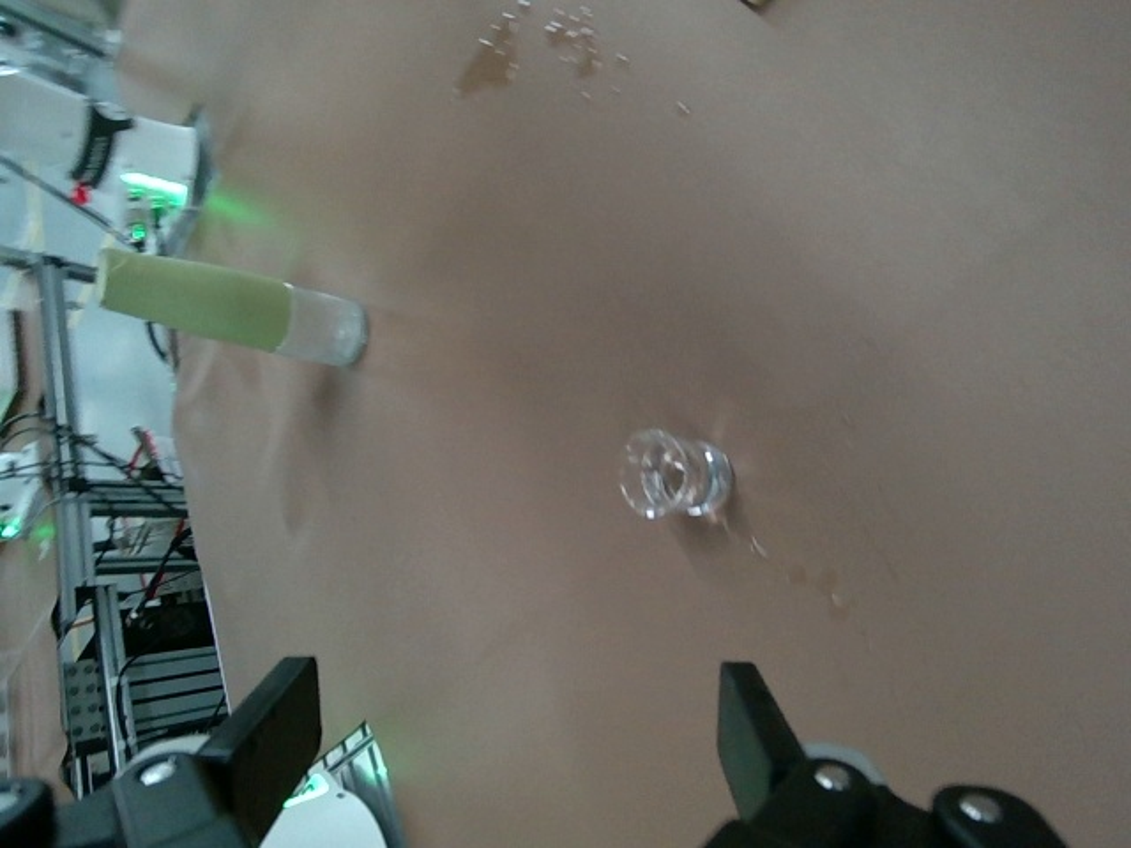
From this photo, how wide is the green-sleeved bottle?
=> 6.7 cm
